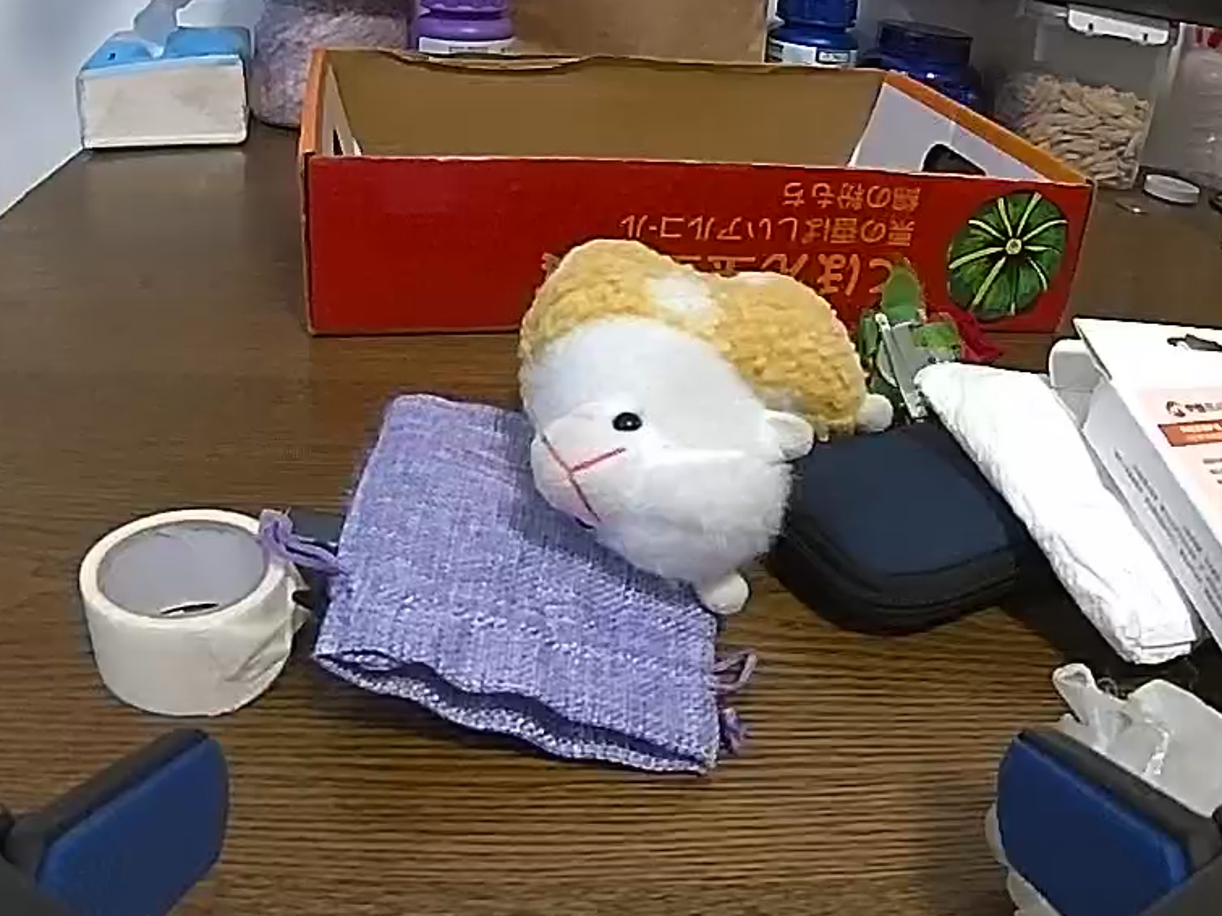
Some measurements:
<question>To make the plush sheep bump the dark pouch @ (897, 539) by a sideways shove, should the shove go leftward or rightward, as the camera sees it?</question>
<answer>rightward</answer>
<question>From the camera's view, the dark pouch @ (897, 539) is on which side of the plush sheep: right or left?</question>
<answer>right</answer>
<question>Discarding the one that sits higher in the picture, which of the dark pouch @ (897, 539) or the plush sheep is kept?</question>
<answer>the dark pouch</answer>
